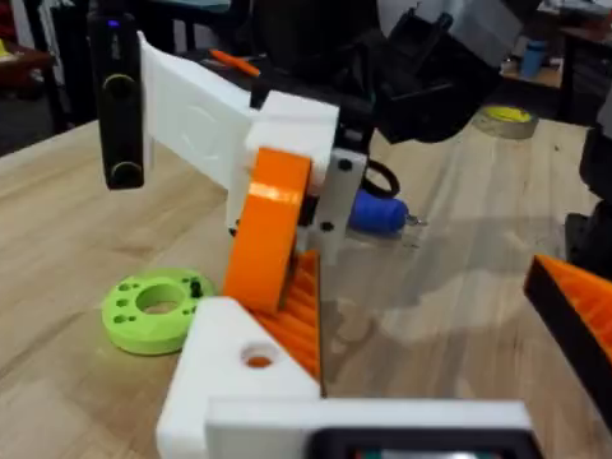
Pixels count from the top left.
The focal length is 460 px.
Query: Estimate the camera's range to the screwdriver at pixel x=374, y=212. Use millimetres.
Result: ~489 mm
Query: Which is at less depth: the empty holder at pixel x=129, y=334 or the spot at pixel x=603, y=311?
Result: The spot at pixel x=603, y=311
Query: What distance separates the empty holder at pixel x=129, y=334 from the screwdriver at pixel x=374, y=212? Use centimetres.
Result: ~26.6 cm
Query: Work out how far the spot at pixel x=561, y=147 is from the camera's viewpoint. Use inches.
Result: ~30.0 in
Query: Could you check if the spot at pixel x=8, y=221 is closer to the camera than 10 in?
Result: No
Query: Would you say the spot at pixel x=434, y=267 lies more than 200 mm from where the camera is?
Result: Yes
